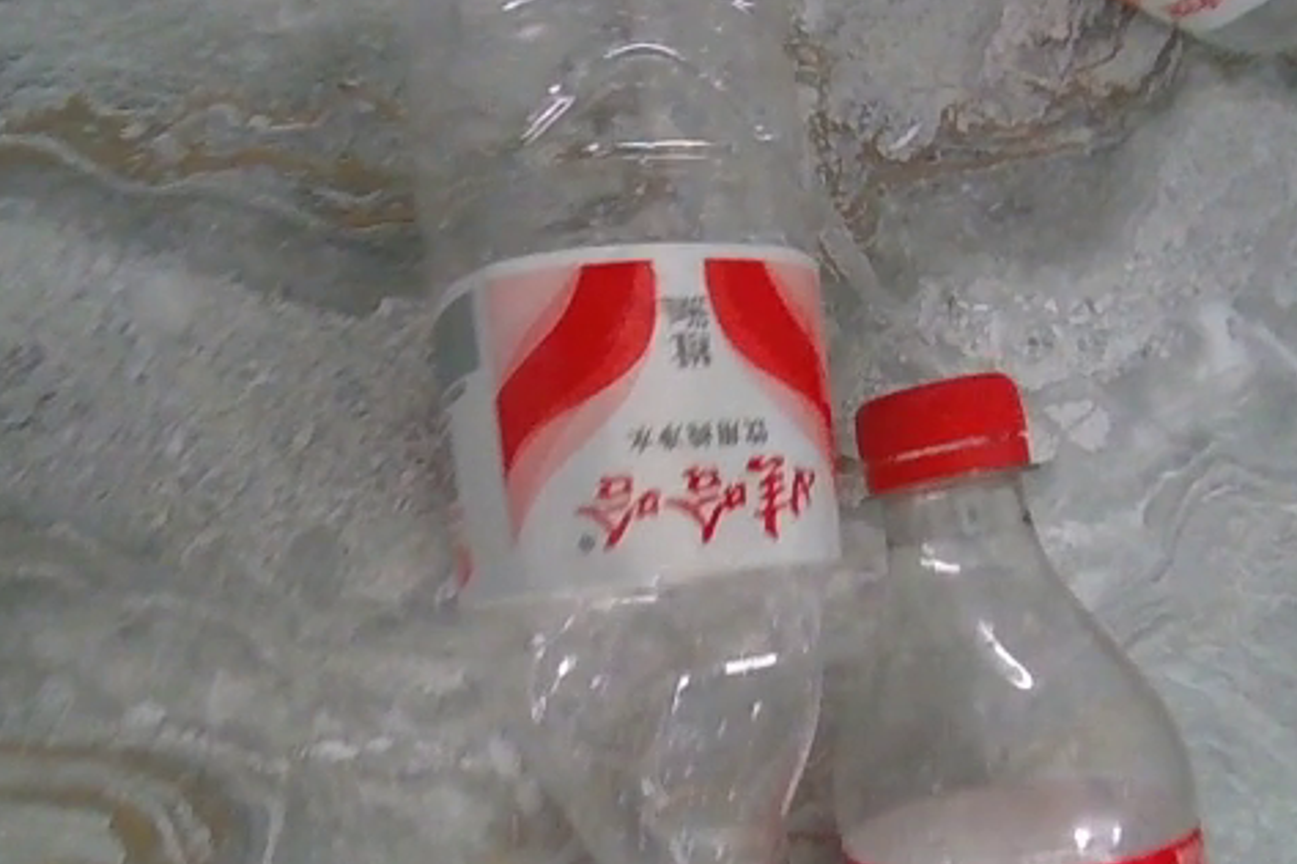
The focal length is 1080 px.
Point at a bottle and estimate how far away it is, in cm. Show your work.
Position in the image: (1018, 813)
Opposite edges: (844, 837), (1191, 782)
Apparent span = √((1191 − 844)² + (837 − 782)²) = 351 px
Real span ≈ 5.8 cm
Depth = focal length × real span / apparent span = 1080 × 5.8 / 351 = 17.8 cm
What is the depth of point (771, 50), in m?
0.169
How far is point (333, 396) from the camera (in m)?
0.204
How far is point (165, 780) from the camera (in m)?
0.192
